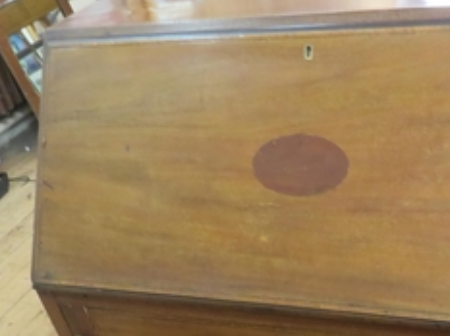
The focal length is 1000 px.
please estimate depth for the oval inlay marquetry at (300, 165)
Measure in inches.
48.2 in.

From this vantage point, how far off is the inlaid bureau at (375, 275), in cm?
118.3 cm.

